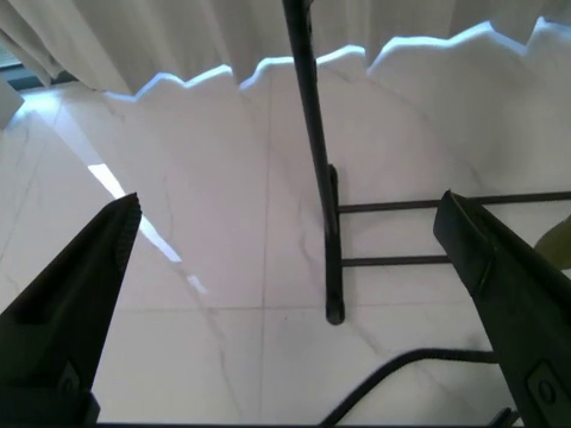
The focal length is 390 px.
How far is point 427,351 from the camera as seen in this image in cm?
80.4

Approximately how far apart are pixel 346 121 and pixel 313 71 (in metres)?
0.635

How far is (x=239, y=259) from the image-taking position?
3.170 feet

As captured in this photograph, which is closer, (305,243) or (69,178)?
(305,243)

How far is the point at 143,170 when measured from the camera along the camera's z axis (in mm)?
1160

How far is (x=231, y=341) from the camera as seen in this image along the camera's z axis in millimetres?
868

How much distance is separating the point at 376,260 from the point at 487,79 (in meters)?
0.645

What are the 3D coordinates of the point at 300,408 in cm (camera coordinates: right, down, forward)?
(2.9, 39.3, 78.3)

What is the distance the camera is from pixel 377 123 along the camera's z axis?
1.116 m

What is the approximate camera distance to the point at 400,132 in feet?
3.568

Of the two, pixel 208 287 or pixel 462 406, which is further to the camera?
pixel 208 287

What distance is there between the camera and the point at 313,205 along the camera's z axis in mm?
1012

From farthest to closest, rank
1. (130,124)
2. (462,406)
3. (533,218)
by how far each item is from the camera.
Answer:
(130,124), (533,218), (462,406)

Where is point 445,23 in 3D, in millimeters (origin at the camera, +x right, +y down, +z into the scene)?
(467, -561, 1169)

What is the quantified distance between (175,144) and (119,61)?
0.347 m

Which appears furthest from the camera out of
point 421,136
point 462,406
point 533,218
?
point 421,136

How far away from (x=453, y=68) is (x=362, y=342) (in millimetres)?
843

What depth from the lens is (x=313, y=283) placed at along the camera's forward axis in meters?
0.908

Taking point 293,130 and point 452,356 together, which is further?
point 293,130

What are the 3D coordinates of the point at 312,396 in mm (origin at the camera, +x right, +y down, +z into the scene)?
(53, 372, 792)

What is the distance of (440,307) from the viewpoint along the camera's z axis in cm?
84.3

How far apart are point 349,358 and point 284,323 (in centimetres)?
15.4

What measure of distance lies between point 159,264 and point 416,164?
0.715m
